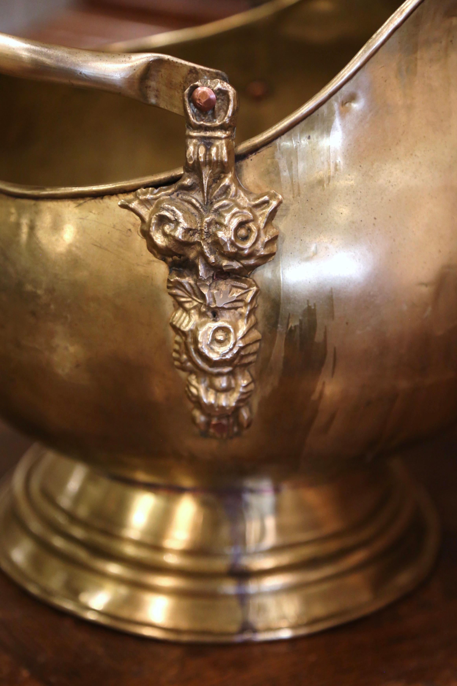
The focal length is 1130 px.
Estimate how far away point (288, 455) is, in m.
0.448
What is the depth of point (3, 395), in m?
0.470
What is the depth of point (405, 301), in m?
0.423
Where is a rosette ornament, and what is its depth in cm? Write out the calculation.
Position in the image: (212, 262)
Opposite edges: (201, 84), (220, 435)
Size in pixels = √((220 − 201)² + (435 − 84)²) = 352 px
Actual size ≈ 12.7 cm
Distance = focal length × actual size ÷ size in pixels = 1130 × 12.7 ÷ 352 = 40.8 cm
